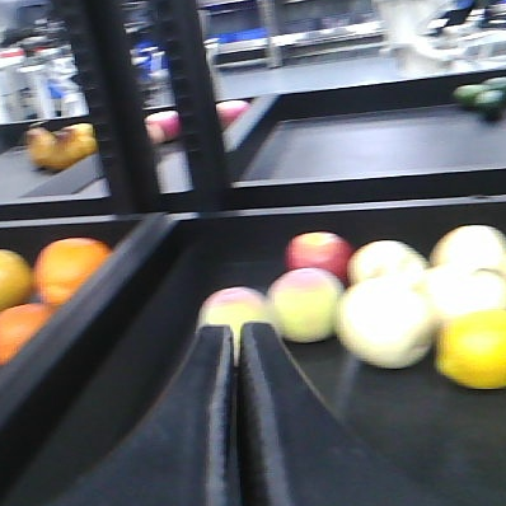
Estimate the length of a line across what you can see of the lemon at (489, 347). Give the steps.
Actual size ~ 6.6 cm
Edge pixels: (489, 310), (489, 388)
Apparent size = 388 - 310 = 78 px
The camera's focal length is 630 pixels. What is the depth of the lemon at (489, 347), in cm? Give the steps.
Depth = focal length * actual size / apparent size = 630 * 6.6 / 78 = 53.3 cm
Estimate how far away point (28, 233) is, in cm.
96.2
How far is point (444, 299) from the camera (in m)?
0.599
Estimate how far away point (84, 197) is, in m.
1.048
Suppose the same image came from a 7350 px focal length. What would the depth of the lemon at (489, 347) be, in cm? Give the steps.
Depth = focal length * actual size / apparent size = 7350 * 6.6 / 78 = 621.9 cm
